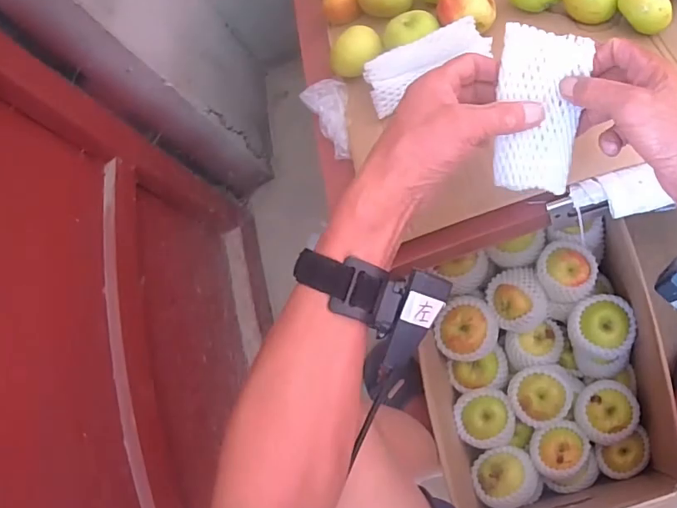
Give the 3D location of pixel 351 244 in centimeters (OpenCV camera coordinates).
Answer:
(0.8, -0.6, 31.5)

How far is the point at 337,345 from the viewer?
1.025 ft

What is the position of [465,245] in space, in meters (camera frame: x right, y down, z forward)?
(0.113, -0.008, 0.452)

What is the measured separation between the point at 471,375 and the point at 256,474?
16.93 inches

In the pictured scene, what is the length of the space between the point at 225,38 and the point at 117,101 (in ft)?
1.212

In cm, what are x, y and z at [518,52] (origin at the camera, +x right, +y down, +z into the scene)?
(11.8, -15.0, 33.3)

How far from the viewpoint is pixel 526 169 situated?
343 millimetres

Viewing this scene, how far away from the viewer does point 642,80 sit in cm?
28.8

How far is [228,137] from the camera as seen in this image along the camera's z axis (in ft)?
3.083

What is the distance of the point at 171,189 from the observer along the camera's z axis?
0.835 metres

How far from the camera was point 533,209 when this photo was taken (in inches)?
17.29

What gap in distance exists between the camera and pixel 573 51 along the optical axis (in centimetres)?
32.0

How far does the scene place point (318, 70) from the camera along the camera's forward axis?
2.035 ft

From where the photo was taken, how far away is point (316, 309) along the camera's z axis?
0.311 m
